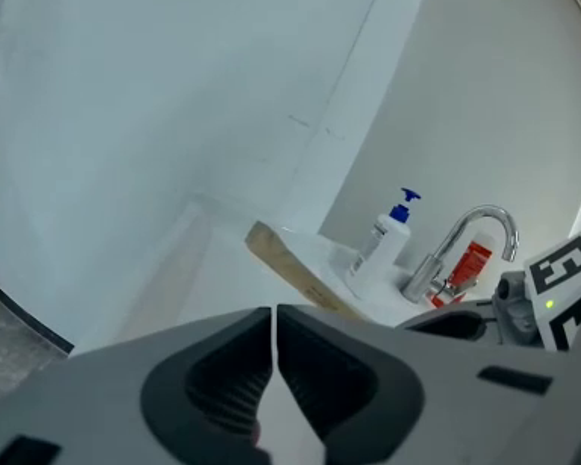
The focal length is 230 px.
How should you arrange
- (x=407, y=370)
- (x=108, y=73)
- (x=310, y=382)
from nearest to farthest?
1. (x=407, y=370)
2. (x=310, y=382)
3. (x=108, y=73)

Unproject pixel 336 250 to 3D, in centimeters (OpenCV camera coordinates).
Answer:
(9.4, 3.8, 46.6)

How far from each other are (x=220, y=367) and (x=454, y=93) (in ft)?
2.737

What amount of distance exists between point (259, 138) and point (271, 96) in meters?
0.080

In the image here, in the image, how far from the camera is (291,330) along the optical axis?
0.321ft

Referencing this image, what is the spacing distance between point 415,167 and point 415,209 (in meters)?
0.131

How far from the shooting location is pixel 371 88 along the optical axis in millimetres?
366

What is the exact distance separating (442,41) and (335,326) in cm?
83.0

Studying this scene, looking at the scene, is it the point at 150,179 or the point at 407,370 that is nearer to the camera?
the point at 407,370

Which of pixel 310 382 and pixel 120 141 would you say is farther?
pixel 120 141

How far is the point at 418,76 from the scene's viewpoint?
20.04 inches

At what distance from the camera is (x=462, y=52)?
484 mm

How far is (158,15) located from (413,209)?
81.2cm

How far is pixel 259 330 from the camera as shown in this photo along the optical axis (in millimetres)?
97

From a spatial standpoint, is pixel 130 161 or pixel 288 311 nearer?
pixel 288 311

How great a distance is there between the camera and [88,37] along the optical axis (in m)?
0.246

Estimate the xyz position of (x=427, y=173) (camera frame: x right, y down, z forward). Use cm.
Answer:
(41.5, -16.5, 62.1)

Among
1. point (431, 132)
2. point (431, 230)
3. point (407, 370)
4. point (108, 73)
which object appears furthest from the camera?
point (431, 230)

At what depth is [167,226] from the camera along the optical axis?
43.8 centimetres

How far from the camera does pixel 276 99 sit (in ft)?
1.181

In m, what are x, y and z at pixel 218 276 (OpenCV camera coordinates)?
(-0.097, 0.062, 0.306)

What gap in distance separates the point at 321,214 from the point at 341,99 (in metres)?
0.225

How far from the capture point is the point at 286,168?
41.3 centimetres
